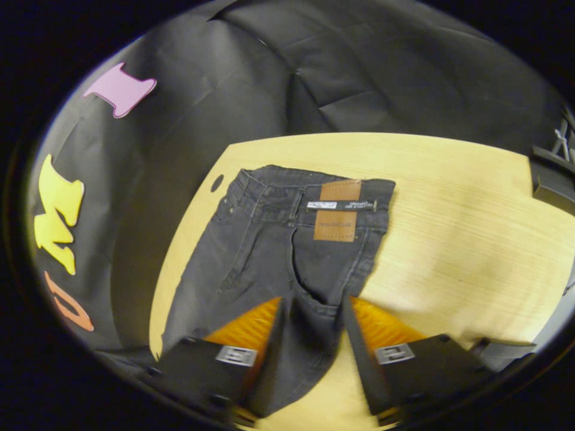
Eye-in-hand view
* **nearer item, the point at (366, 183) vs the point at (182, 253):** The point at (366, 183)
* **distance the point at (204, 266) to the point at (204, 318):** 98 millimeters
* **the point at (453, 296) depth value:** 80 millimeters
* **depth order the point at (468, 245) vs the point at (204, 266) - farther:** The point at (204, 266)
